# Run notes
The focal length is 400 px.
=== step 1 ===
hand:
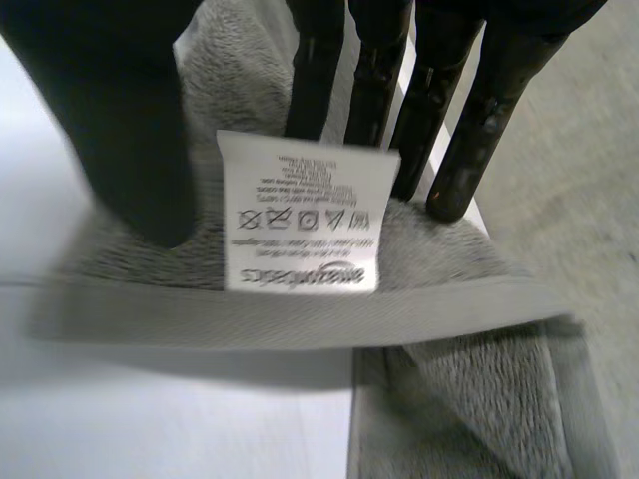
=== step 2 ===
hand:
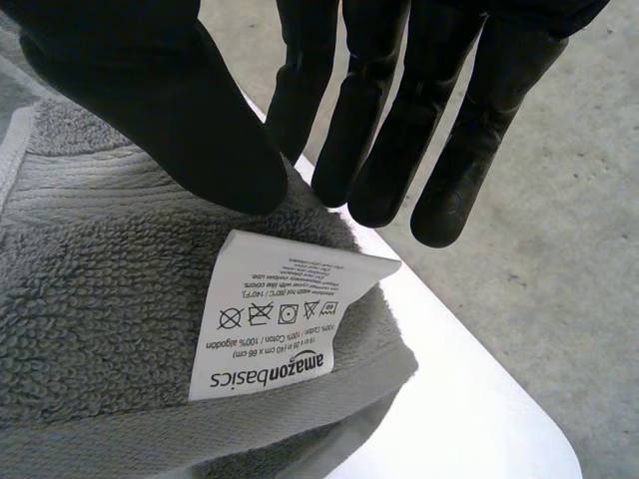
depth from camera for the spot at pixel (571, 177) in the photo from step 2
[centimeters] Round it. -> About 53 centimetres
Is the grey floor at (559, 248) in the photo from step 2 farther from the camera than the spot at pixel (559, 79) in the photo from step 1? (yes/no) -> No
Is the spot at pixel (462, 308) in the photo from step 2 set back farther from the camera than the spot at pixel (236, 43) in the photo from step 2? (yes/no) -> No
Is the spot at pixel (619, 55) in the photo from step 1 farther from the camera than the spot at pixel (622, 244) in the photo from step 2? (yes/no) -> Yes
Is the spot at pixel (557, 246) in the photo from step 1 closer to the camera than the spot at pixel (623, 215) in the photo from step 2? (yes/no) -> No
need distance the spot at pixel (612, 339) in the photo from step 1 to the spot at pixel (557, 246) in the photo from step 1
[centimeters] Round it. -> About 15 centimetres
